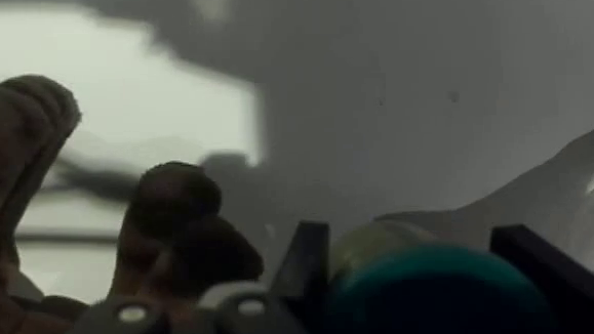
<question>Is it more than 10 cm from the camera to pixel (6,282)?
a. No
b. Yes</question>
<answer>b</answer>
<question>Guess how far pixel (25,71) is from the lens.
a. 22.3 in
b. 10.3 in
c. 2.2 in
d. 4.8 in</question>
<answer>b</answer>
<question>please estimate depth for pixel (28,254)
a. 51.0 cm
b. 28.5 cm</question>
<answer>b</answer>
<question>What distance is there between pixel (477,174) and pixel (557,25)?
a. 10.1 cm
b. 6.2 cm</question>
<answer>b</answer>
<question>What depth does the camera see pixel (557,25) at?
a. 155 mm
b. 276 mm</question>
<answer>b</answer>
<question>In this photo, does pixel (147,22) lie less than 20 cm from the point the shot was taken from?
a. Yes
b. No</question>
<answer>b</answer>
